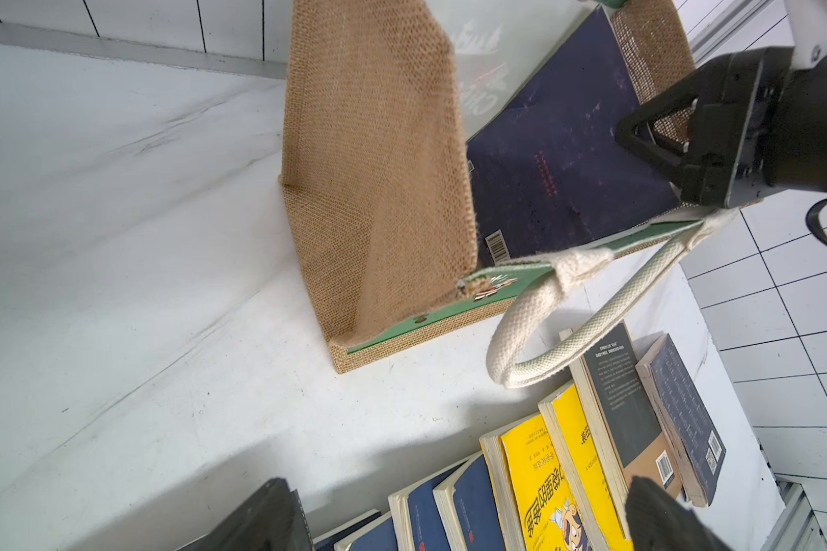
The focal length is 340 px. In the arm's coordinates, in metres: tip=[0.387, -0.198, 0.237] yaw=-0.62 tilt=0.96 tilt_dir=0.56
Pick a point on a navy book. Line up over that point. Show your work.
Navy book: at (562, 188)
Where the gripper would land: (321, 466)
Error right in the picture: about 0.154 m
Error up in the picture: about 0.213 m
Picture right, in the arm's axes = (cos(yaw), sin(yaw)) = (cos(-0.62), sin(-0.62)) = (0.814, -0.581)
Picture up, in the arm's axes = (-sin(yaw), cos(yaw)) = (0.581, 0.814)
Move = error right * picture right + error up * picture up = 0.154 * (0.814, -0.581) + 0.213 * (0.581, 0.814) = (0.249, 0.084) m
Goal = tip + move = (0.387, -0.198) + (0.249, 0.084) = (0.636, -0.114) m
Length of the move = sqrt(0.249^2 + 0.084^2) = 0.263 m
Lined up already (within 0.02 m)? 0.263 >= 0.02, so no
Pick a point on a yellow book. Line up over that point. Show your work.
Yellow book: at (562, 411)
Where the gripper would land: (321, 466)
Error right in the picture: about 0.224 m
Error up in the picture: about 0.047 m
Picture right, in the arm's axes = (cos(yaw), sin(yaw)) = (cos(-0.62), sin(-0.62)) = (0.814, -0.581)
Picture up, in the arm's axes = (-sin(yaw), cos(yaw)) = (0.581, 0.814)
Move = error right * picture right + error up * picture up = 0.224 * (0.814, -0.581) + 0.047 * (0.581, 0.814) = (0.210, -0.092) m
Goal = tip + move = (0.387, -0.198) + (0.210, -0.092) = (0.597, -0.290) m
Length of the move = sqrt(0.210^2 + (-0.092)^2) = 0.229 m
Lined up already (within 0.02 m)? 0.229 >= 0.02, so no
